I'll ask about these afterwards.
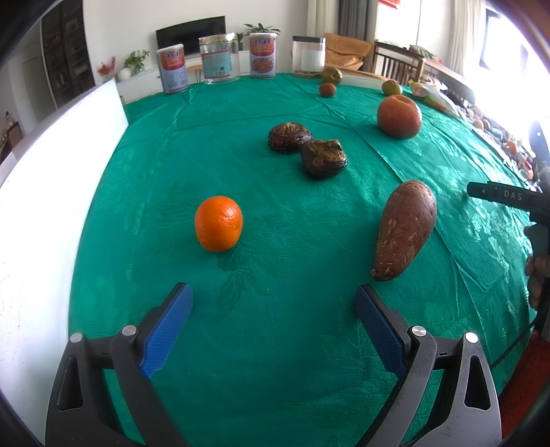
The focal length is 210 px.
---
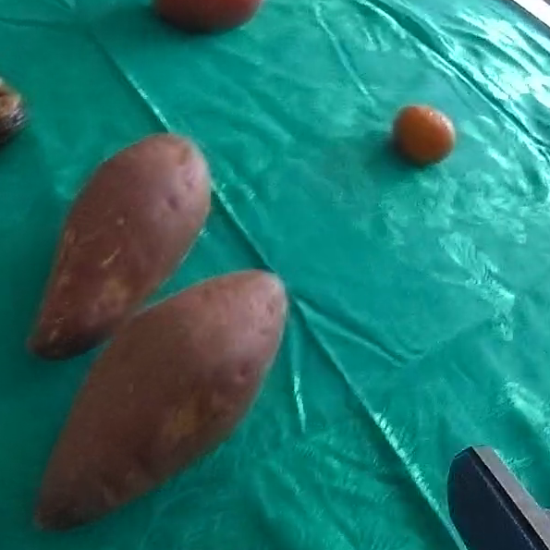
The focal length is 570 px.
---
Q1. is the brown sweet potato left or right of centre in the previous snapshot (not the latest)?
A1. right

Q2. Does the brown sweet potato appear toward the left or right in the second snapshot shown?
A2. left

